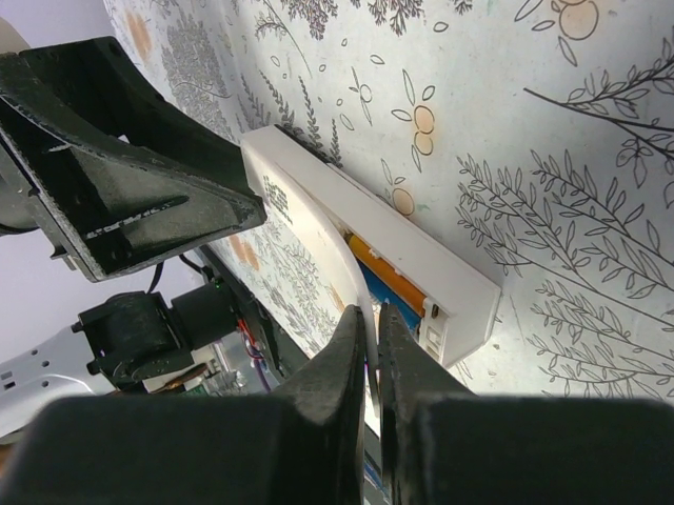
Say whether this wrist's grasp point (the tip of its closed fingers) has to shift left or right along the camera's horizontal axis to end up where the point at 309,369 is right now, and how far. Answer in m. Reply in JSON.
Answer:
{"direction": "left", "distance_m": 0.018}

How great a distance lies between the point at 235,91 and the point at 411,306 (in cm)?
19.3

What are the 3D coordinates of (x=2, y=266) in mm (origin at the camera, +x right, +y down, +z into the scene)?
(-468, 20, 679)

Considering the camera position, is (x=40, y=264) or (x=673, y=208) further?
(x=40, y=264)

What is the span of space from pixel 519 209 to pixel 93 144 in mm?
175

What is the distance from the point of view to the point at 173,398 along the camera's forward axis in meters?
0.035

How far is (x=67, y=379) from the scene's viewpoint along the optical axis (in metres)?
0.430

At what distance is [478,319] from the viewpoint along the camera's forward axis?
14.2 centimetres

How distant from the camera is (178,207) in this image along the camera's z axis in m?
0.226

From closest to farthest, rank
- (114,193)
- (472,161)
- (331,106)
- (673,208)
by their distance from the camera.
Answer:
(673,208)
(472,161)
(331,106)
(114,193)

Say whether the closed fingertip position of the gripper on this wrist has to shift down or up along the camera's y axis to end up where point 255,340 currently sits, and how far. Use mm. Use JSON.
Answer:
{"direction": "down", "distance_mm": 74}

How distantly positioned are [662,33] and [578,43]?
0.055 feet

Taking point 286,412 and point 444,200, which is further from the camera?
point 444,200

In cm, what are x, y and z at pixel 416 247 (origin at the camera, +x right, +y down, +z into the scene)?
(2.8, -0.2, 15.7)

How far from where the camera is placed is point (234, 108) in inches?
11.61

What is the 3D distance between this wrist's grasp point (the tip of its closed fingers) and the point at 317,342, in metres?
0.202

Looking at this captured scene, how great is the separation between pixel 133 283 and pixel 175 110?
0.582 m

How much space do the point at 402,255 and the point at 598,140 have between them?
74 mm

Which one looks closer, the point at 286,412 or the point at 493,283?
the point at 286,412

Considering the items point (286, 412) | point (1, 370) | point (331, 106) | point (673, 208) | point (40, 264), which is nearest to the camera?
point (286, 412)

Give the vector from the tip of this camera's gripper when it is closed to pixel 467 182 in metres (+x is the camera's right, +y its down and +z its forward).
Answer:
(0.028, -0.041, -0.011)

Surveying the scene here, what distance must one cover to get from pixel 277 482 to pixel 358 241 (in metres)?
0.138

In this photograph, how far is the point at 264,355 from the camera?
1.656 feet

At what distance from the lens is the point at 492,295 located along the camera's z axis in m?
0.140

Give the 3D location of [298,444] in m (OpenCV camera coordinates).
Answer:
(-0.003, 0.016, 0.037)

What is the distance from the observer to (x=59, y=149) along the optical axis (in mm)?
208

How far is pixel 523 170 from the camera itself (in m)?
0.117
